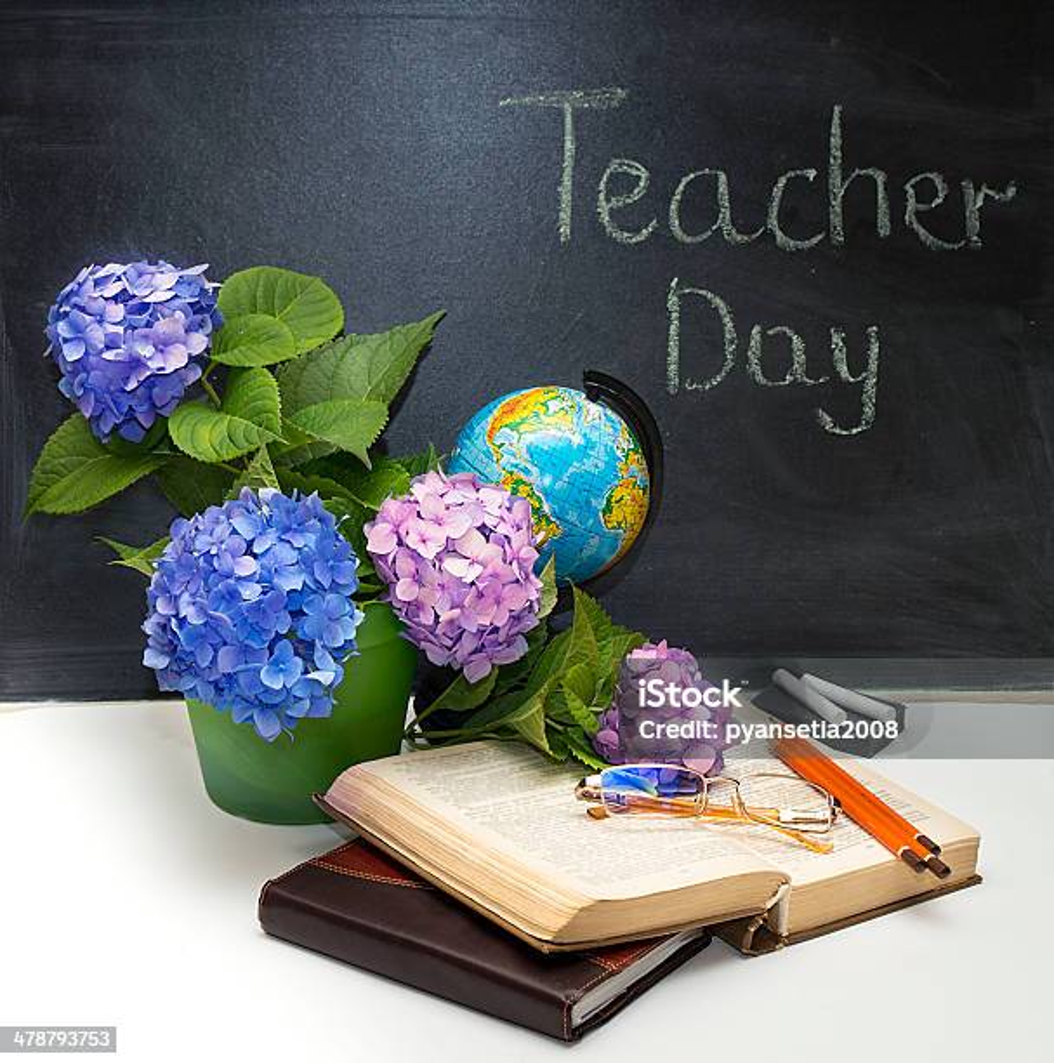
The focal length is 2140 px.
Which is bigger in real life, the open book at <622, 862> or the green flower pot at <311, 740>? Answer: open book
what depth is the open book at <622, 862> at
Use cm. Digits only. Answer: 92.4
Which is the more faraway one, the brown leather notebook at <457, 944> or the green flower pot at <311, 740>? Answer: green flower pot
